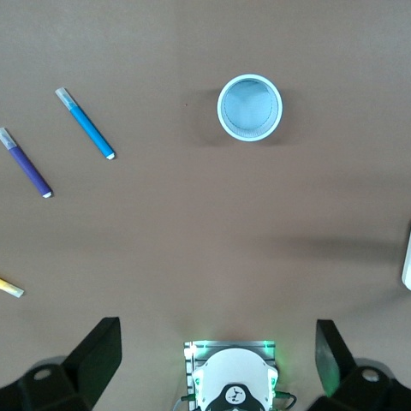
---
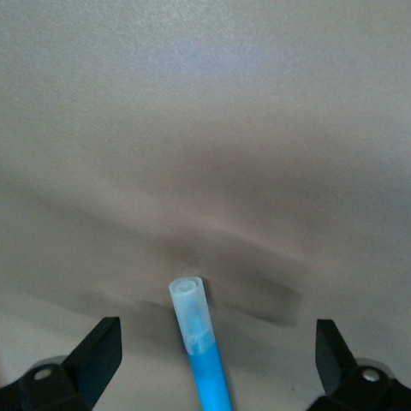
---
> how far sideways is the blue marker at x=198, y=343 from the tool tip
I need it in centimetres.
1.1 centimeters to the left
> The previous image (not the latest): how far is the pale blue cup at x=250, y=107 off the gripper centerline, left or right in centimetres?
2.5 centimeters to the right
